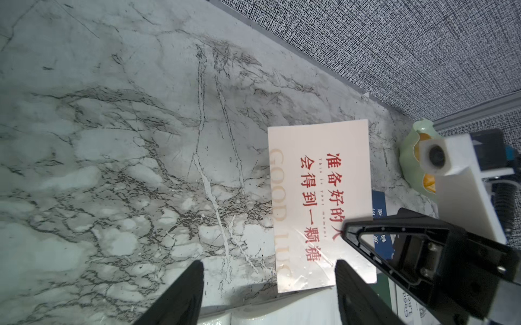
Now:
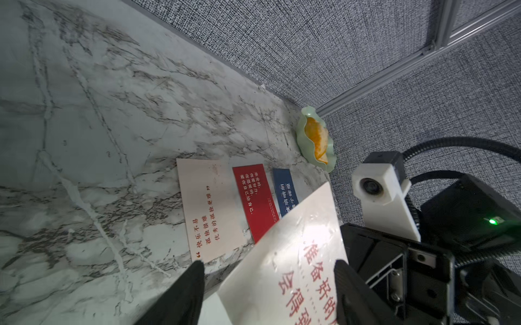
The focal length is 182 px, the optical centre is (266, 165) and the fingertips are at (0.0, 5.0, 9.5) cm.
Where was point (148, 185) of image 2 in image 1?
[252, 188]
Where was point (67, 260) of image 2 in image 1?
[198, 237]
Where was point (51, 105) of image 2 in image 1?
[203, 120]
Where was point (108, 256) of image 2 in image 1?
[220, 241]
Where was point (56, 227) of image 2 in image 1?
[195, 211]
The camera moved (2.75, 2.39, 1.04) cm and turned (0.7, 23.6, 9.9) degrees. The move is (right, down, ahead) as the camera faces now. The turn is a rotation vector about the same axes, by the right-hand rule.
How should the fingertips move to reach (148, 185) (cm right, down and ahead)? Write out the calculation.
In image 1: (252, 188)
Lens distortion: small
Corrected for the turn = (252, 188) rotated by (-0.7, -23.6, -9.9) degrees = (175, 203)
Disparity in x = 175 - 148 = 27 px
Pixels from centre = 175 - 266 = -91 px
Depth = (focal length * move right - pixels from centre * move ahead) / disparity = (182 * 2.75 - (-91) * 1.04) / 27 = (500.5 - (-94.64)) / 27 = 595.14 / 27 = 22.0 cm
Right of the camera ≈ -14.2 cm
Down from the camera ≈ 2.2 cm
From the fingertips = (right, down, depth) - fingertips = (-14.2, 2.2, 22.0) - (0.0, 5.0, 9.5) = (-14.2, -2.8, 12.5) cm
Between the fingers? no
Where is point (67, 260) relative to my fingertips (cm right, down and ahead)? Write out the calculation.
In image 1: (198, 237)
Lens distortion: small
Corrected for the turn = (198, 237) rotated by (-0.7, -23.6, -9.9) degrees = (110, 282)
Disparity in x = 110 - 67 = 43 px
Pixels from centre = 110 - 266 = -156 px
Depth = (focal length * move right - pixels from centre * move ahead) / disparity = (182 * 2.75 - (-156) * 1.04) / 43 = (500.5 - (-162.24)) / 43 = 662.74 / 43 = 15.4 cm
Right of the camera ≈ -16.8 cm
Down from the camera ≈ 7.5 cm
From the fingertips = (right, down, depth) - fingertips = (-16.8, 7.5, 15.4) - (0.0, 5.0, 9.5) = (-16.8, 2.5, 5.9) cm
Between the fingers? no
